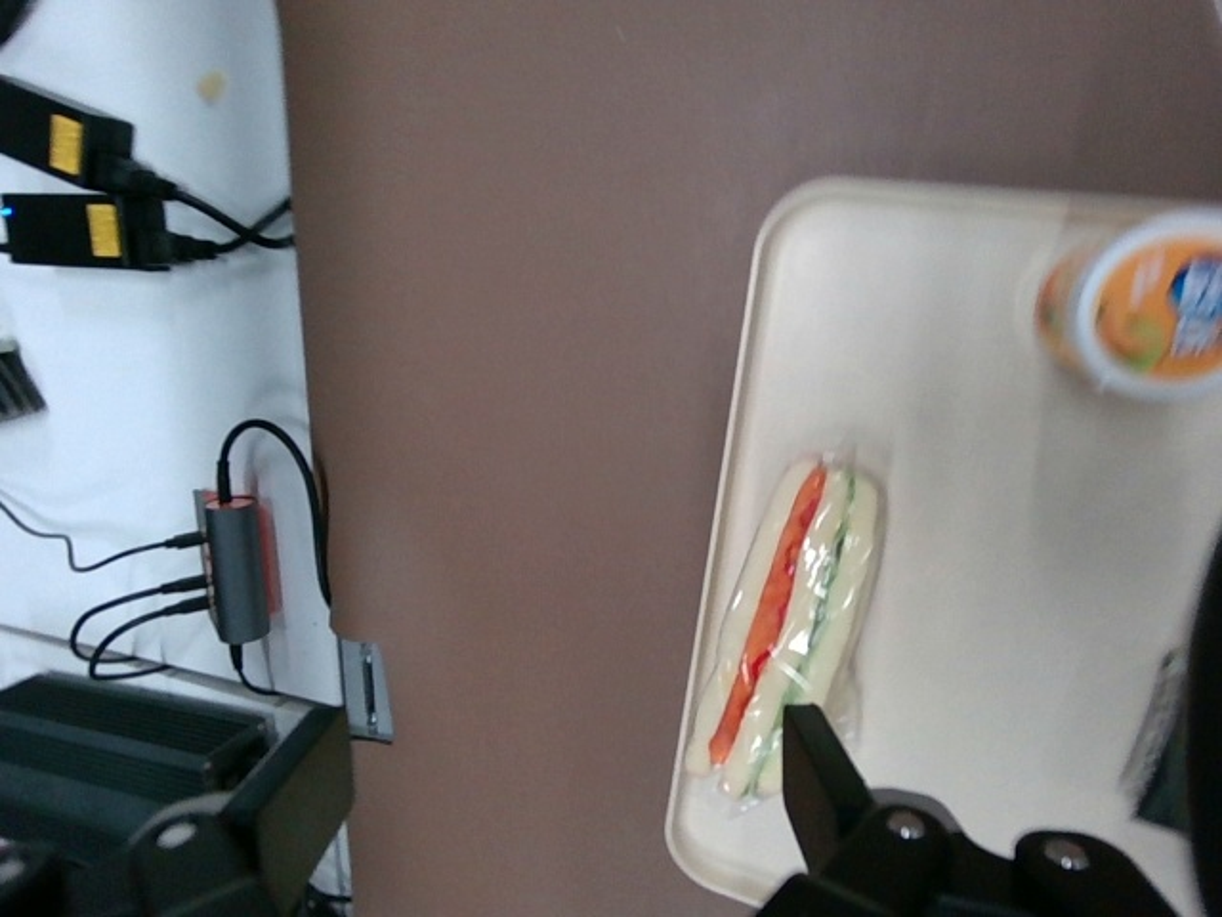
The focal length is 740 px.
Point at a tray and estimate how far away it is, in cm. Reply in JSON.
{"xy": [1054, 507], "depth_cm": 31.8}
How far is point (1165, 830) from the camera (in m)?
0.320
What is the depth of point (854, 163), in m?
0.318
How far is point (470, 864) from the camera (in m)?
0.485
